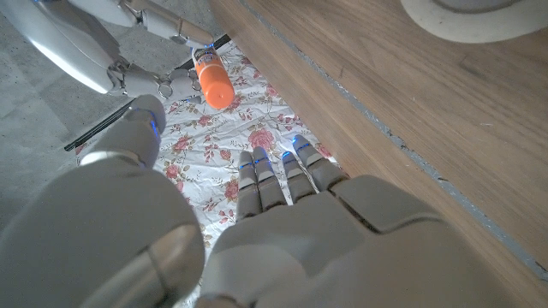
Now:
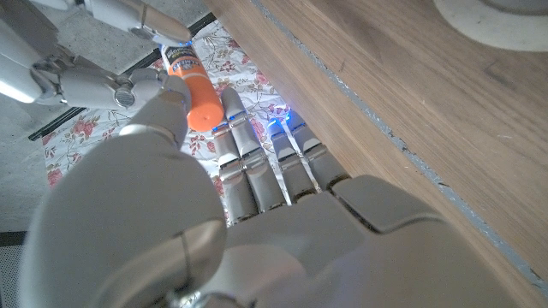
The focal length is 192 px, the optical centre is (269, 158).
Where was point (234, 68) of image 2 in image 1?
[246, 82]
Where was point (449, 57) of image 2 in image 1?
[429, 56]
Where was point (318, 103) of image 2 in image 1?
[323, 109]
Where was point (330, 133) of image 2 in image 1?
[336, 137]
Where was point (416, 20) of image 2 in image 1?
[398, 26]
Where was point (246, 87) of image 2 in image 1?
[257, 99]
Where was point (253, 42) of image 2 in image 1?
[263, 57]
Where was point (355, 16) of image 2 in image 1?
[348, 27]
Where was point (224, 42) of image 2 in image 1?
[238, 59]
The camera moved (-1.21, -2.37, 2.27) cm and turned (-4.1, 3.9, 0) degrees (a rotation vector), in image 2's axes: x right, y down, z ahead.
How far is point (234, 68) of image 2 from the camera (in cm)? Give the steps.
Same point in image 1: (246, 82)
Lens distortion: small, but non-square pixels can throw off triangulation
Estimated depth ≈ 68.3 cm
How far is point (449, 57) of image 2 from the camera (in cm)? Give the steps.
Same point in image 1: (429, 56)
Lens distortion: small, but non-square pixels can throw off triangulation
Estimated depth ≈ 15.7 cm
